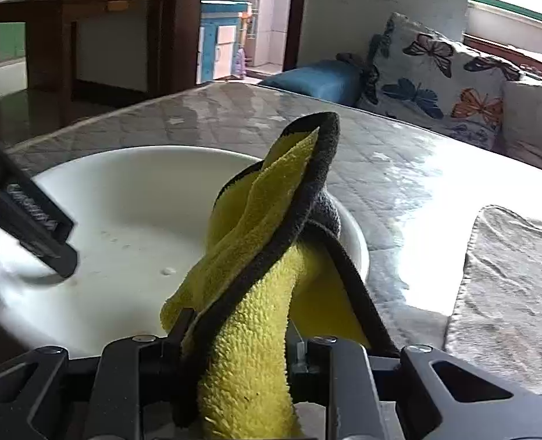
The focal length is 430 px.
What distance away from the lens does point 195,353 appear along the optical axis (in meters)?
0.09

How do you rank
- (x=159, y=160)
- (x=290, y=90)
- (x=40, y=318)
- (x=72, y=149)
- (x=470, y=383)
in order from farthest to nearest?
(x=290, y=90)
(x=72, y=149)
(x=159, y=160)
(x=40, y=318)
(x=470, y=383)

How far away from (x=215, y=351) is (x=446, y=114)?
5.621 feet

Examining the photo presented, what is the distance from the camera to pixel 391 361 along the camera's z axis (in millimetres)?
93

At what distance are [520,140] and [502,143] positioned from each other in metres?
0.08

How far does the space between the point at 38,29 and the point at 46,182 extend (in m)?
3.01

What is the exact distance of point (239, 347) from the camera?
91 millimetres

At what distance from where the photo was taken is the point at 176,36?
229.5cm

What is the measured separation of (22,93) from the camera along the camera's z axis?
2830mm

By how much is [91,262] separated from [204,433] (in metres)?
0.21

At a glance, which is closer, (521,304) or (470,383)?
(470,383)

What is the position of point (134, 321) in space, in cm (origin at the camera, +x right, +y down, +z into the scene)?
(-7.3, 5.5, 22.2)

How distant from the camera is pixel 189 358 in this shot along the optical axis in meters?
0.09

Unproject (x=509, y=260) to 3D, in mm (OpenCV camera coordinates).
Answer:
(207, 35, 335)

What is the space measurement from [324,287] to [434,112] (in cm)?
166.8

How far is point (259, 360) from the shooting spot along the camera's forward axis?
0.09m

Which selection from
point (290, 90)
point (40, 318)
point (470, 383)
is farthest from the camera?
point (290, 90)

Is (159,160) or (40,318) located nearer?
(40,318)

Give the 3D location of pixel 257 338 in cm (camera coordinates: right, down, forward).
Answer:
(-0.3, 2.6, 9.4)

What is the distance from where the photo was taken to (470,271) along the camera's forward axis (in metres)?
0.31

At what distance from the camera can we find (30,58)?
2.76m

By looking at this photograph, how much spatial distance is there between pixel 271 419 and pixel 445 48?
1760 millimetres

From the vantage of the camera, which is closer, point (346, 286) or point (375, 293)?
point (346, 286)
